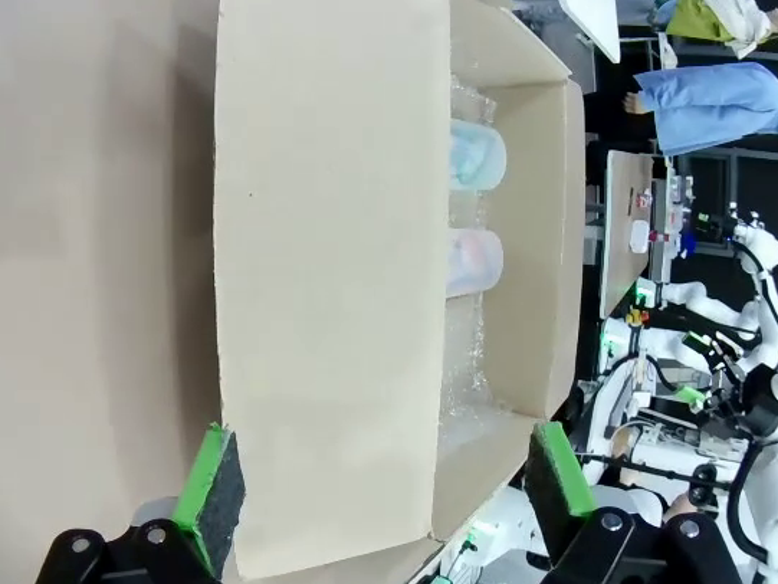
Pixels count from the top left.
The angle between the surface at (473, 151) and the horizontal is 10°.
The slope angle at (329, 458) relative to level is 29°.
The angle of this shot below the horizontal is 34°.
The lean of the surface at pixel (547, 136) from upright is 4°.
